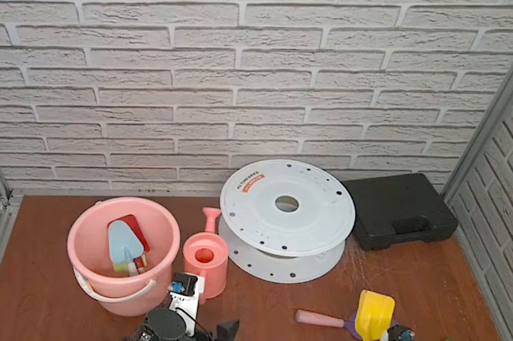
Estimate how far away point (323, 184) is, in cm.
111.9
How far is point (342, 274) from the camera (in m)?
1.076
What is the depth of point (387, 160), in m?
1.184
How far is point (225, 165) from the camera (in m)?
1.194
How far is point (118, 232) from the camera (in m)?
0.996
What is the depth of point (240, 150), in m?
1.166
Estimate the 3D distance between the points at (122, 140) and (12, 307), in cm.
46.2
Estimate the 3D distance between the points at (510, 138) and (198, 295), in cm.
81.3
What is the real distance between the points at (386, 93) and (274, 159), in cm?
29.0
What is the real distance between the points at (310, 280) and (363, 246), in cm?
16.5
